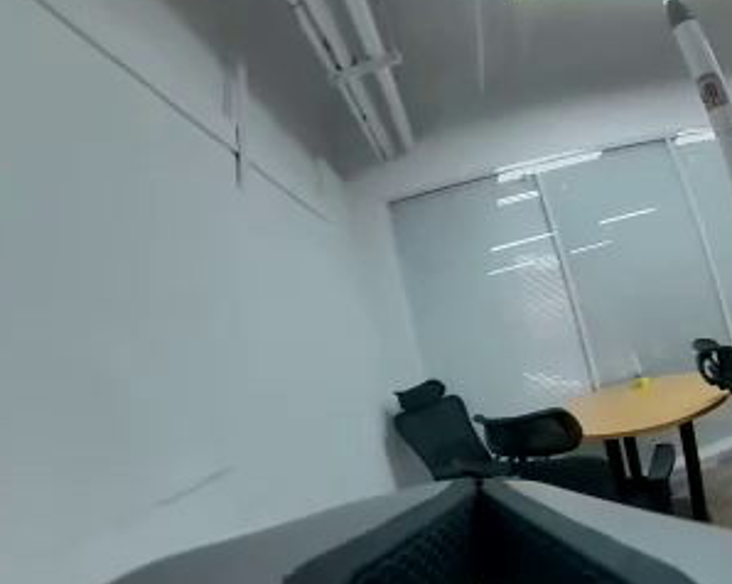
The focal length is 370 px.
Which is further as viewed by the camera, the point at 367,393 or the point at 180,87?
the point at 367,393

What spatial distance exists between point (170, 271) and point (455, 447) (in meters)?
1.702

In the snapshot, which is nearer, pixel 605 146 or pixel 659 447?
pixel 659 447

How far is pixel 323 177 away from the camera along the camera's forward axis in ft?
7.643

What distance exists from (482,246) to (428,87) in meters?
1.327

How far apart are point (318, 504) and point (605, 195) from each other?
247.0 cm

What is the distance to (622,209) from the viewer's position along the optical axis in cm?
208.6

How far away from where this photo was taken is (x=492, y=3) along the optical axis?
7.680 feet

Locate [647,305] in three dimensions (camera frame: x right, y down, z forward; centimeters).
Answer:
(181.6, 8.3, 196.3)

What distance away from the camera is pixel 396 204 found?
2.591 metres

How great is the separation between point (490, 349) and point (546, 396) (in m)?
0.486

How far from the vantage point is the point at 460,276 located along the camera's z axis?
2390 mm

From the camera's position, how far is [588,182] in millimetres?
2186

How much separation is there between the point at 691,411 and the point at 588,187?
169.4cm

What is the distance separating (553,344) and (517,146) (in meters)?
1.422

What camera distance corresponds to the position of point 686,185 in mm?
1934

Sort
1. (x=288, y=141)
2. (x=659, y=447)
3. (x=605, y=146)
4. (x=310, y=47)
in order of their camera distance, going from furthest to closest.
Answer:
(x=310, y=47)
(x=605, y=146)
(x=288, y=141)
(x=659, y=447)

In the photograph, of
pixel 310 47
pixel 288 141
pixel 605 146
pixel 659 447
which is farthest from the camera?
pixel 310 47

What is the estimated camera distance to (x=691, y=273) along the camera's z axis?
187.3 cm

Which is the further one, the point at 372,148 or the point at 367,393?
the point at 372,148

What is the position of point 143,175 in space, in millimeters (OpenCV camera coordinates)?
(-587, -296, 940)

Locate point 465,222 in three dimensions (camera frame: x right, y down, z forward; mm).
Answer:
(655, -481, 2426)

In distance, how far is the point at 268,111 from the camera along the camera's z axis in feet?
5.914
